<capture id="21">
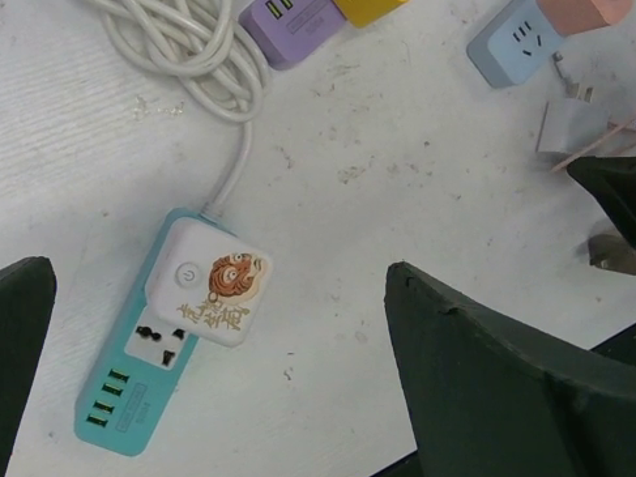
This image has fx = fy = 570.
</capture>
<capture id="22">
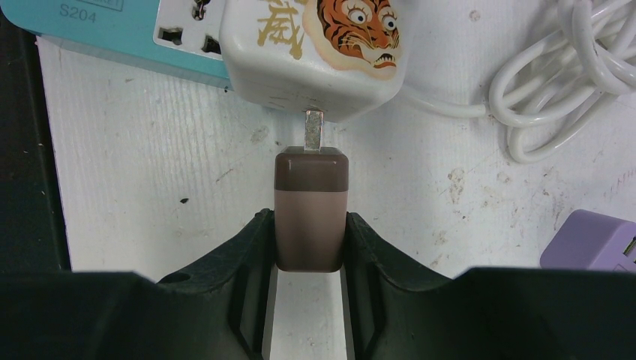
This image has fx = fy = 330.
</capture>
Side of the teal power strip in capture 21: left.
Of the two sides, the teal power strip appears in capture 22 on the left.
